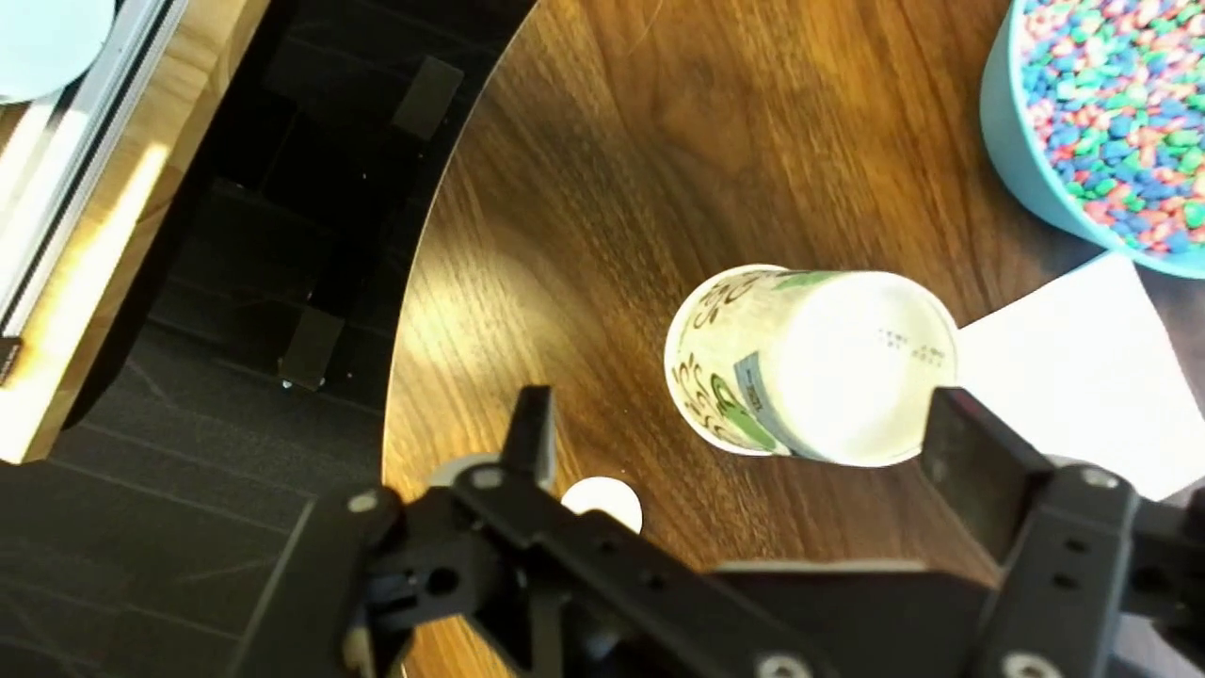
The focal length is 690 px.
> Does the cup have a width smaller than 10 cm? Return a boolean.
true
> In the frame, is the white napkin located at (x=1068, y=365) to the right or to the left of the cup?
right
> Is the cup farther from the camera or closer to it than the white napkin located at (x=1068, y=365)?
closer
